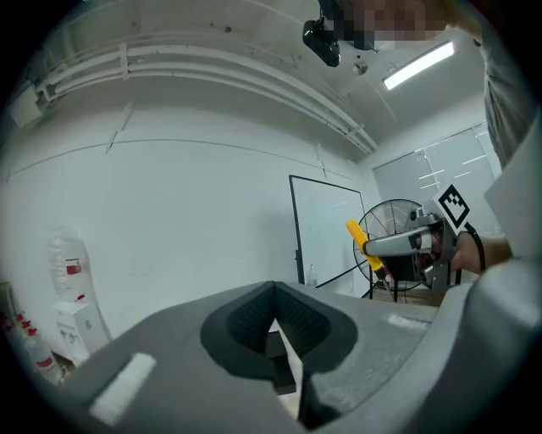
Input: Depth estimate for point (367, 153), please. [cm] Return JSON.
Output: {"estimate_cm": 210.8}
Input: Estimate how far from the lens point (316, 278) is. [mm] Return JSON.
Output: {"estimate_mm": 888}
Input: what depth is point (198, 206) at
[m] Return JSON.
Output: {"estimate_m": 0.887}
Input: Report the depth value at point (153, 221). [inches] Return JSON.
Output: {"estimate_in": 28.1}
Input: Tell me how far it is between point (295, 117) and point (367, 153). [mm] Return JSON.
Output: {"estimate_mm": 1683}
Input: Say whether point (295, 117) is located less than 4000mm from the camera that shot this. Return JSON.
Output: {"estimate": true}
